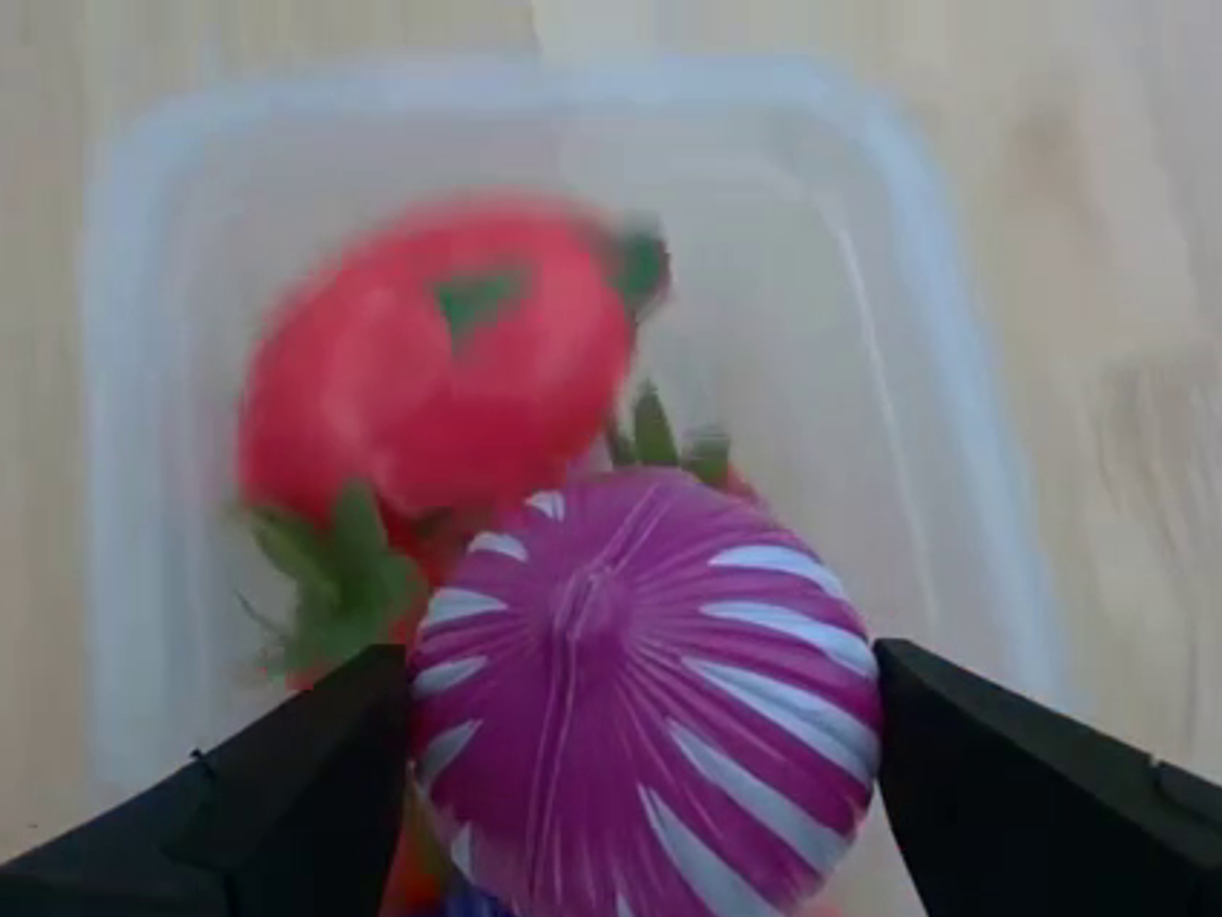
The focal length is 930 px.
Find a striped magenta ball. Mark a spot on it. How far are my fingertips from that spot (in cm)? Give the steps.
Where the fingertips would meet: pixel (636, 681), depth ≈ 10.9 cm
Striped magenta ball: pixel (648, 705), depth ≈ 8.8 cm
Ahead = object depth - fingertip depth = 8.8 - 10.9 = -2.1 cm
Right of the fingertips ≈ -0.1 cm
Down from the fingertips ≈ -0.1 cm
Distance = sqrt(ahead^2 + right^2 + down^2) = sqrt((-2.1)^2 + (-0.1)^2 + (-0.1)^2) = 2.1 cm
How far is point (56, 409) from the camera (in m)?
0.167
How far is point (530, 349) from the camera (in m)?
0.133
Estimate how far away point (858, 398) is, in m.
0.188
